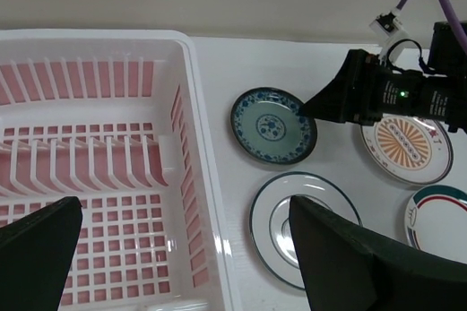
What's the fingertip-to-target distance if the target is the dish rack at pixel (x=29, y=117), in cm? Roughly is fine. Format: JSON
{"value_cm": 44}
